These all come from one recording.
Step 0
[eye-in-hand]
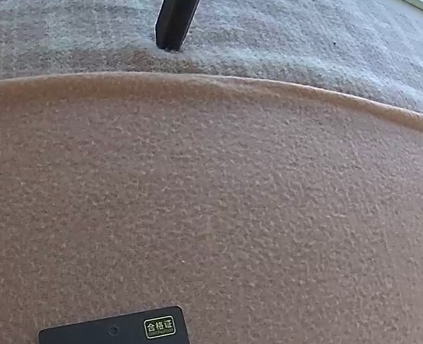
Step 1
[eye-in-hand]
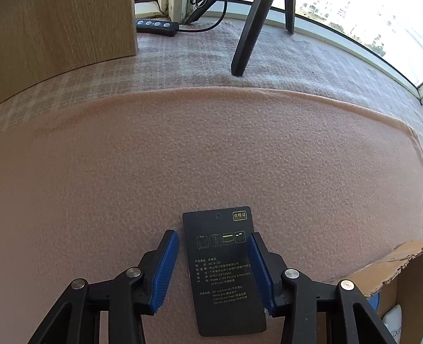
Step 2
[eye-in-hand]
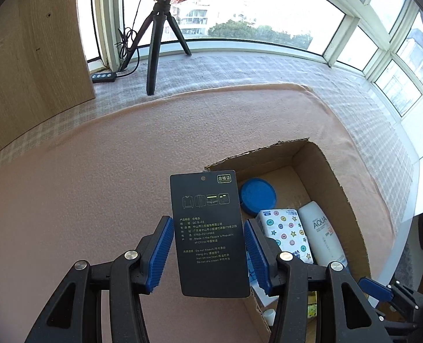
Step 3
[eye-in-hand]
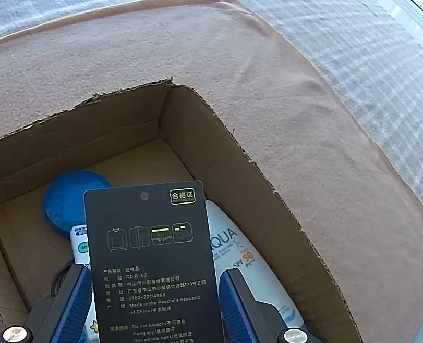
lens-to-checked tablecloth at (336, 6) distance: 63.7 centimetres
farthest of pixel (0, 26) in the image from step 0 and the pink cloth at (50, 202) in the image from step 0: pixel (0, 26) in the image from step 0
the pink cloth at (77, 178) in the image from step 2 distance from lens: 20.7 centimetres
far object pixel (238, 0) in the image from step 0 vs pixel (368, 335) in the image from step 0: pixel (238, 0) in the image from step 0
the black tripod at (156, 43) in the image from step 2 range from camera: 25.1 centimetres
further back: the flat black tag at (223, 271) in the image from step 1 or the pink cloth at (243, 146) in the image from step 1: the pink cloth
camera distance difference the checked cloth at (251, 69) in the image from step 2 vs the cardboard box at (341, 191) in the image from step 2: 21.6 centimetres
